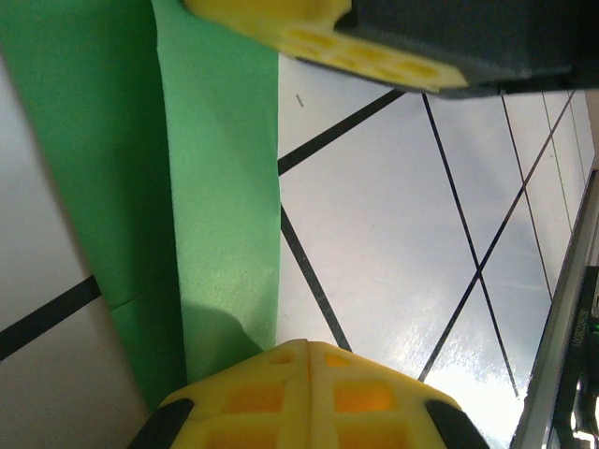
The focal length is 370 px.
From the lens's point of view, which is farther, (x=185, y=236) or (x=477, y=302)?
(x=477, y=302)

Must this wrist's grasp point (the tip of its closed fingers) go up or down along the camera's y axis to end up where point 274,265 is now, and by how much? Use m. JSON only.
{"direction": "up", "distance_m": 0.024}

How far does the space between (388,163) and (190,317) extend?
0.094 metres

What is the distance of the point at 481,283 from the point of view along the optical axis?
0.191 meters

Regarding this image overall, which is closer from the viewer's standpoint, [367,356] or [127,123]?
[127,123]

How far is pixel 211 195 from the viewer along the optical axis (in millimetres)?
79

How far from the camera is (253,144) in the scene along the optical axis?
88 mm

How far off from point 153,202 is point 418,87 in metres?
0.074

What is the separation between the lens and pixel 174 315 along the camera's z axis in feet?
0.254

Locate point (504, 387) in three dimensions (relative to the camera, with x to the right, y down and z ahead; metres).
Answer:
(0.115, 0.090, 0.204)

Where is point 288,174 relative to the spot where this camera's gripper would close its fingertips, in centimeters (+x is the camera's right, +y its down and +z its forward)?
(-0.4, -4.9, 0.9)

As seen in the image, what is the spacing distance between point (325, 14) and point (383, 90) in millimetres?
83

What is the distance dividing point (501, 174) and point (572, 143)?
0.218 metres

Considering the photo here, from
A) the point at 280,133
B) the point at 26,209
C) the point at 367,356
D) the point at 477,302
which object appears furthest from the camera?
the point at 477,302

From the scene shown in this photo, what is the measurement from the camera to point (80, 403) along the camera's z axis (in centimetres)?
6.5

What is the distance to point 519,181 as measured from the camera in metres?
0.244

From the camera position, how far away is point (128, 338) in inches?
2.80

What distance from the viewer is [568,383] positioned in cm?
28.0

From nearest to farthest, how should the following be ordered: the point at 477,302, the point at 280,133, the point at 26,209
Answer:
the point at 26,209 < the point at 280,133 < the point at 477,302

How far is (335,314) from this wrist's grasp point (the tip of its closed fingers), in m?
0.023

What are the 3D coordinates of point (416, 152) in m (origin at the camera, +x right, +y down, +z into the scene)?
(0.049, -0.031, 0.152)

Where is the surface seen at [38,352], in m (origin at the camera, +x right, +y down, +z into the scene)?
(-0.044, 0.021, 0.062)

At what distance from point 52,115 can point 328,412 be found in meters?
0.070

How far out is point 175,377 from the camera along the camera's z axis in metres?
0.077

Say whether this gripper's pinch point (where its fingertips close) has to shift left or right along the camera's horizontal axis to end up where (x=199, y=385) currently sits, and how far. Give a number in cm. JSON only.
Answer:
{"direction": "left", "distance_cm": 2.0}

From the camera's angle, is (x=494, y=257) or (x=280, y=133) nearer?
(x=280, y=133)
